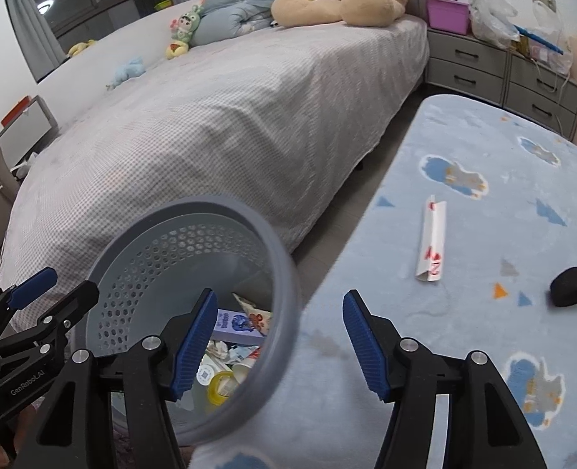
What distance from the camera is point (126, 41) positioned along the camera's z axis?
3.525 ft

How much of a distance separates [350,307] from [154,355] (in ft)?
0.265

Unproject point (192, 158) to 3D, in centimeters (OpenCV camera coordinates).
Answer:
(-14.3, -11.4, 35.6)

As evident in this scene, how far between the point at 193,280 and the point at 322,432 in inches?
11.73

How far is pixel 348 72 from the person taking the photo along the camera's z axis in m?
0.555

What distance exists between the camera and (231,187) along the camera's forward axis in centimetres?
43.6

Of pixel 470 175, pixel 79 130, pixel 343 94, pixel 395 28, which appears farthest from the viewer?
pixel 395 28

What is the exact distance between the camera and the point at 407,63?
2.595ft

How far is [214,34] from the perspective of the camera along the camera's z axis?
3.569ft

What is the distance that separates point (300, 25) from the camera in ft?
2.787

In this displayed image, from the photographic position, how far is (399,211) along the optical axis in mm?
234

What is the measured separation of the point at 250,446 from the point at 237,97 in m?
0.463

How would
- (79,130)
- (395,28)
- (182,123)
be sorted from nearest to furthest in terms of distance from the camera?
(182,123), (79,130), (395,28)

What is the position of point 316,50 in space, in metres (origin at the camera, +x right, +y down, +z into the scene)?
(0.068, -0.426, 0.481)

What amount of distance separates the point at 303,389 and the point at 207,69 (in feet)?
2.266

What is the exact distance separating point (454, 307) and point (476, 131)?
29.2cm

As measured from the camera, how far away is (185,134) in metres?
0.343

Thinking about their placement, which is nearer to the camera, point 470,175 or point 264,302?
point 470,175

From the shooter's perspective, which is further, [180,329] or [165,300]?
[165,300]

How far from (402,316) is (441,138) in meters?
0.259

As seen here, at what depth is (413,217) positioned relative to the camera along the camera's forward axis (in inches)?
8.90

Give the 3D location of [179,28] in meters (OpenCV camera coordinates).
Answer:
(-0.674, -1.287, 1.106)

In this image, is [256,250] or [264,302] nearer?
[256,250]
